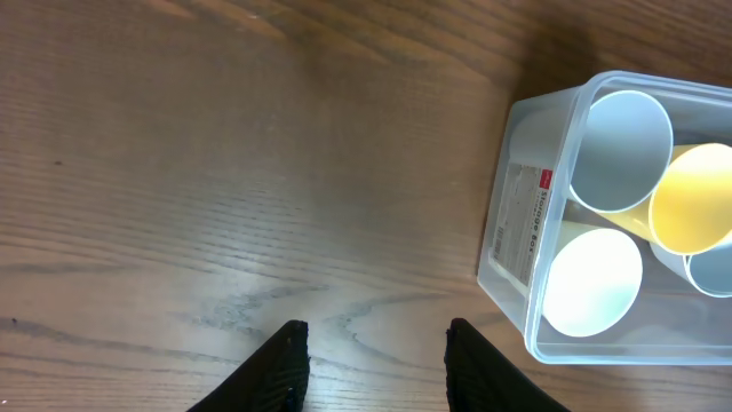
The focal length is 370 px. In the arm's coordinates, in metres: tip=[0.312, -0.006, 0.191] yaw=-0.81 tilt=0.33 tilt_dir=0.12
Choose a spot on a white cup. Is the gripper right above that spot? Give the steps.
White cup: pixel (596, 270)
Spot straight below the gripper: (315, 201)
Gap right in the image ≈ 0.179 m
Gap up in the image ≈ -0.035 m
Image right, in the arm's axes = (cos(yaw), sin(yaw)) = (cos(-0.81), sin(-0.81)) = (0.689, -0.724)
Image up, in the arm's axes = (-sin(yaw), cos(yaw)) = (0.724, 0.689)
Move = gap right * image right + gap up * image up = 0.179 * (0.689, -0.724) + (-0.035) * (0.724, 0.689) = (0.098, -0.154) m
Target = tip + move = (0.312, -0.006) + (0.098, -0.154) = (0.410, -0.160) m
Length of the move = sqrt(0.098^2 + (-0.154)^2) = 0.183 m
Lined up (within 0.02 m)? 0.183 >= 0.02, so no
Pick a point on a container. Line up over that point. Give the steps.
Container: pixel (671, 331)
Spot straight below the gripper: (315, 201)
Gap right in the image ≈ 0.372 m
Gap up in the image ≈ -0.149 m
Image right, in the arm's axes = (cos(yaw), sin(yaw)) = (cos(-0.81), sin(-0.81)) = (0.689, -0.724)
Image up, in the arm's axes = (-sin(yaw), cos(yaw)) = (0.724, 0.689)
Move = gap right * image right + gap up * image up = 0.372 * (0.689, -0.724) + (-0.149) * (0.724, 0.689) = (0.148, -0.372) m
Target = tip + move = (0.312, -0.006) + (0.148, -0.372) = (0.460, -0.378) m
Length of the move = sqrt(0.148^2 + (-0.372)^2) = 0.400 m
Lined up already (within 0.02 m)? 0.400 >= 0.02, so no
